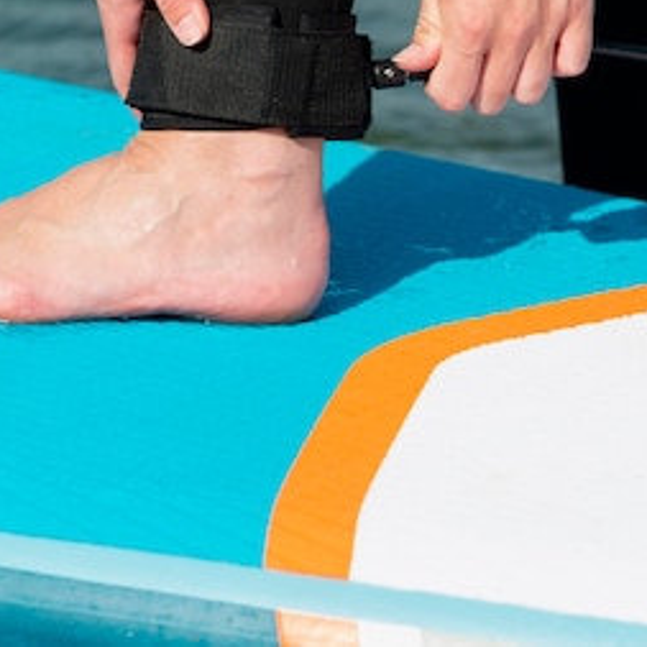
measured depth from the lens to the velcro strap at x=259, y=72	190 centimeters.
